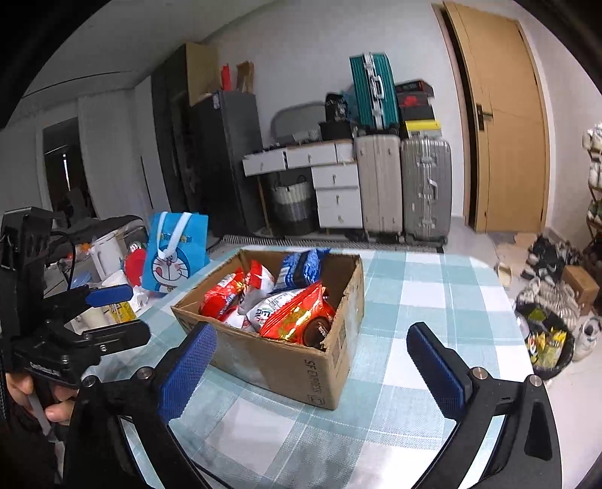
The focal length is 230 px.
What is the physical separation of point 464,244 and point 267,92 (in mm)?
2462

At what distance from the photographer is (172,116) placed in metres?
2.084

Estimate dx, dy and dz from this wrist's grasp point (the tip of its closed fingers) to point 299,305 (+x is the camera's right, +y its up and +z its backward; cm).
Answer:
(-1.3, -0.5, -7.9)

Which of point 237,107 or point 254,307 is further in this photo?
point 237,107

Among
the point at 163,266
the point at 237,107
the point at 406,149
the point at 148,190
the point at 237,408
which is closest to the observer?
the point at 237,408

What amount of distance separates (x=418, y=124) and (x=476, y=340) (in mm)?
1700

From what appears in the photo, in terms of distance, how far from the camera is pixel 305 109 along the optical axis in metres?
1.892

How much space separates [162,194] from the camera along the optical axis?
2.731 m

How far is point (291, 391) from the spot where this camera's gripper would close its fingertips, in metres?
0.150

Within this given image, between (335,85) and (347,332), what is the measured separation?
7.663 feet

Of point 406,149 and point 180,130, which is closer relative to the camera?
point 406,149

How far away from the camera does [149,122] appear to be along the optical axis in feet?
7.322

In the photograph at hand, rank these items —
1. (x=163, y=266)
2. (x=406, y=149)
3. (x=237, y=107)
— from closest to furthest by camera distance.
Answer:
(x=163, y=266) → (x=406, y=149) → (x=237, y=107)

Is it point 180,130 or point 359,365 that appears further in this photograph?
point 180,130

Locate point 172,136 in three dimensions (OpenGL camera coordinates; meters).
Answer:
(-1.784, 1.576, -2.229)

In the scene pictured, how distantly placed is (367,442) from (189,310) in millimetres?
272

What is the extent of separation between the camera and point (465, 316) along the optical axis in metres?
0.313

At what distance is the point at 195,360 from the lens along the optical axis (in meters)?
0.082

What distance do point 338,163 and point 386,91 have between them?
2.355 ft

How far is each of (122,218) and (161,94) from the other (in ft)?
6.096

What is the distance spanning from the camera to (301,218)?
212.1cm

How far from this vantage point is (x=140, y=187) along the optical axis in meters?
2.761

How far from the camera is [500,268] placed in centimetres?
112.9

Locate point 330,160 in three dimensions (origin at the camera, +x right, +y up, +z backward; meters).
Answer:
(0.144, 0.786, -1.702)

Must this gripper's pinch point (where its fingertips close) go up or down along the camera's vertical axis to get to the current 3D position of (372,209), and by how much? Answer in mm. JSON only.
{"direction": "up", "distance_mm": 434}

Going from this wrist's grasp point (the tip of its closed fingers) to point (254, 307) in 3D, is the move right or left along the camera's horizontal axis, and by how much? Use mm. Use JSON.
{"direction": "left", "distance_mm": 63}

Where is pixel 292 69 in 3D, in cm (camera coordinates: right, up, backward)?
(-20.2, 199.0, -178.8)
